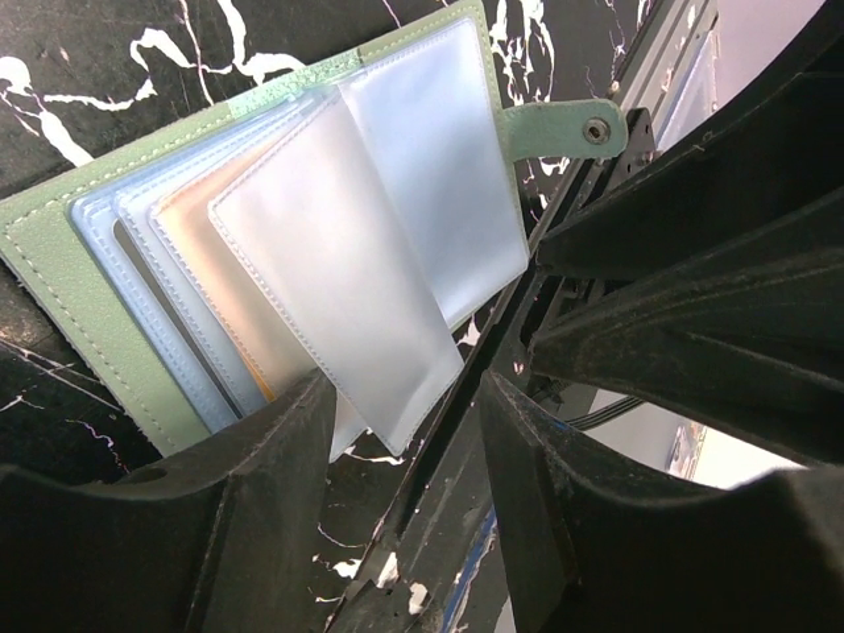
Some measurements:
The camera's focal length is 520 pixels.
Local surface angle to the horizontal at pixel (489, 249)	6 degrees
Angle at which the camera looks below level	38 degrees
